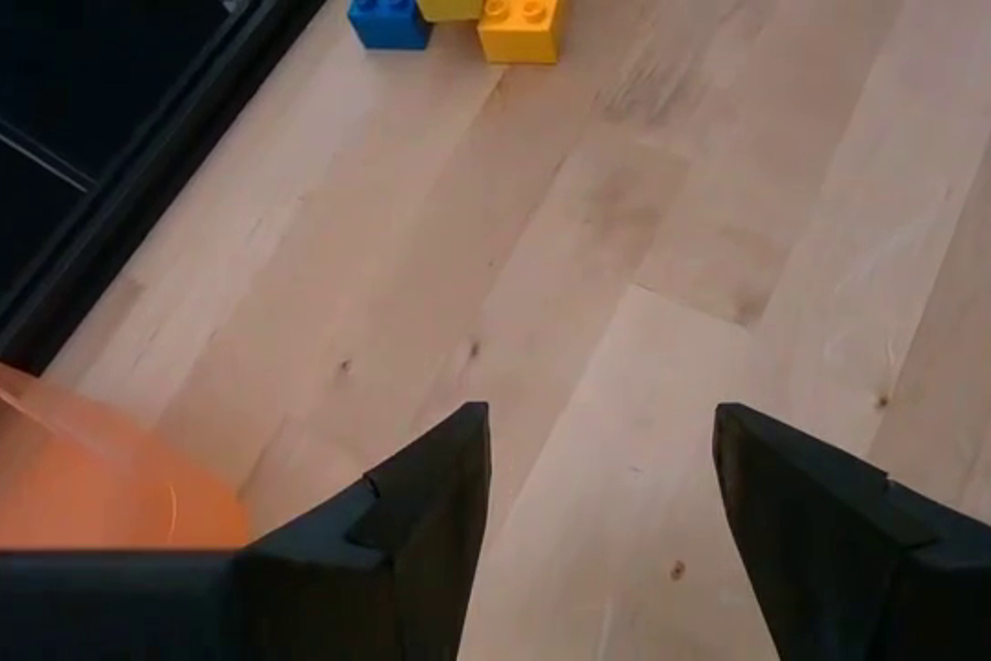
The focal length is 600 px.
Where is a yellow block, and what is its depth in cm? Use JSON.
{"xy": [518, 28], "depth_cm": 24.6}
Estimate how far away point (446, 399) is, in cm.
21.6
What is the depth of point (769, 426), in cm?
9.3
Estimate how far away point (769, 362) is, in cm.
20.1
